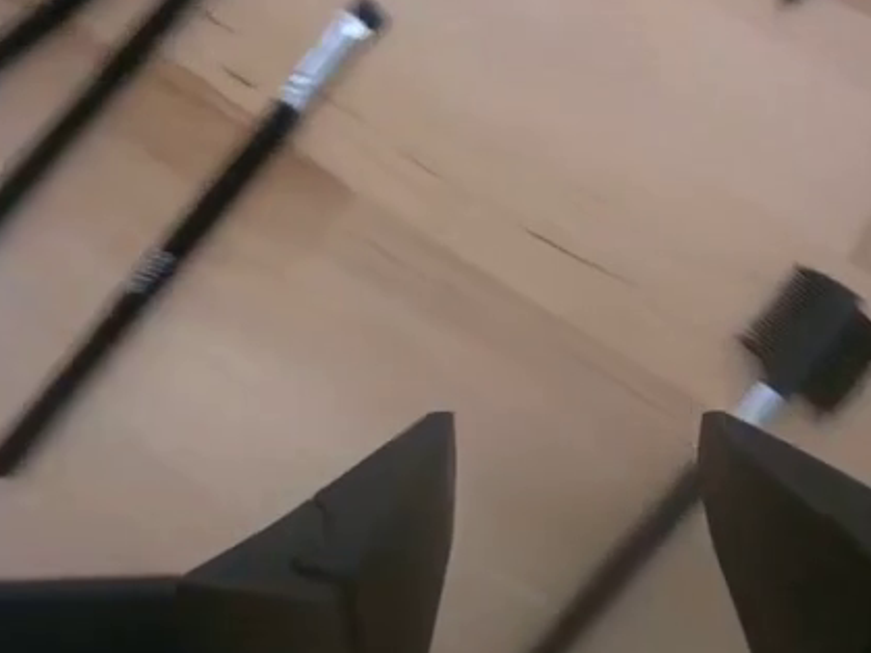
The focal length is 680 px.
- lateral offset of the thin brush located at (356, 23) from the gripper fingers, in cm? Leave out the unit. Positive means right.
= -5.4
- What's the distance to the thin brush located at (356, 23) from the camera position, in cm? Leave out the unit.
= 17.8
